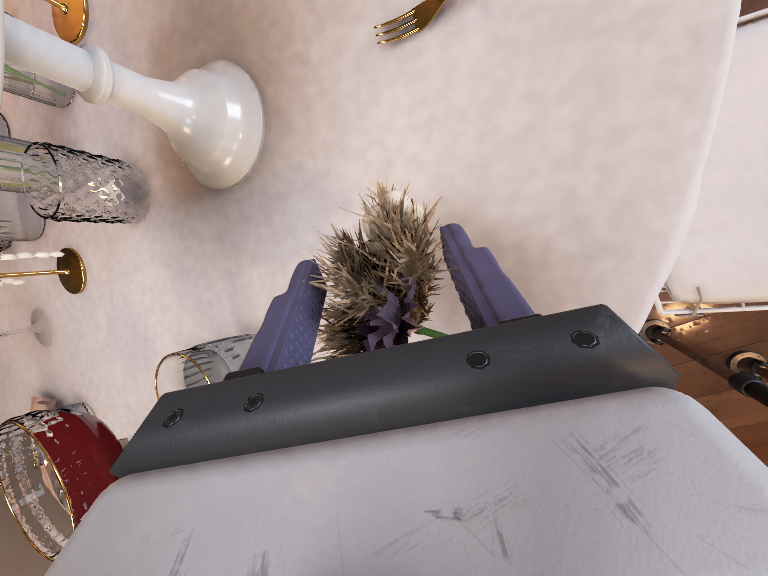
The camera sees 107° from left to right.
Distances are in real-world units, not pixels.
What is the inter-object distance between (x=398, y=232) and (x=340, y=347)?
78 mm

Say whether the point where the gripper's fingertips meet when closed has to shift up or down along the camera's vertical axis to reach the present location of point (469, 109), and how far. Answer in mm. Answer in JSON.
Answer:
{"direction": "up", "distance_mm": 129}

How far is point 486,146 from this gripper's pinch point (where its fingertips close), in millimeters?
152

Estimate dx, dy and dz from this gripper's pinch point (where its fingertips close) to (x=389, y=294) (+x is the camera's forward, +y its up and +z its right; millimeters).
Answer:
(-25, -18, 5)

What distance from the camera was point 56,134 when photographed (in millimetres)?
441

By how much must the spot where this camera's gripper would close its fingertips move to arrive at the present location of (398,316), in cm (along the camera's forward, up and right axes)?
(-1.4, -2.9, 0.9)

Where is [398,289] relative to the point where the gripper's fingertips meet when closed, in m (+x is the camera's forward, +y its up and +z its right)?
(-0.009, -0.016, 0.009)

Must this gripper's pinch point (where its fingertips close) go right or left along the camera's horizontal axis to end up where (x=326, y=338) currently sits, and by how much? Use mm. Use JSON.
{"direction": "left", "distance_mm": 31}

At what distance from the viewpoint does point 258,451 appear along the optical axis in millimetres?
56

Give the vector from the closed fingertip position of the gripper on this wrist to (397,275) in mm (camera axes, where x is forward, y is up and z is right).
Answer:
(-13, -9, 9)

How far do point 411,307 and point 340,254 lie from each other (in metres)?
0.049

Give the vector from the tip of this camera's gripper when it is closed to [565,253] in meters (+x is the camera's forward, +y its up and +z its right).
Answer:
(0.069, 0.011, 0.143)

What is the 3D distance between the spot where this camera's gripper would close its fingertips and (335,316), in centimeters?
4.8

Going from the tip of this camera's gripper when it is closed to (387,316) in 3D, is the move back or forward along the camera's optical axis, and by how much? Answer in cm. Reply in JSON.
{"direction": "back", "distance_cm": 2.3}

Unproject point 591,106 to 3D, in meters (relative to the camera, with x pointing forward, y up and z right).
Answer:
(0.203, 0.129, 0.148)

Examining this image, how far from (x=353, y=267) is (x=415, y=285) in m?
0.036

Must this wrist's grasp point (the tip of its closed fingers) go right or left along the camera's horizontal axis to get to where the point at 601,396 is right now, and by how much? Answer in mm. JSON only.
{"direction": "right", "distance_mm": 38}

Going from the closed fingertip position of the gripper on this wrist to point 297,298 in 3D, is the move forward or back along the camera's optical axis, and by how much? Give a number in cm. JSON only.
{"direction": "back", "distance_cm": 3.0}

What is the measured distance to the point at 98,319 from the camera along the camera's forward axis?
47.2 cm

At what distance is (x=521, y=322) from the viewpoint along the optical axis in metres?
0.063
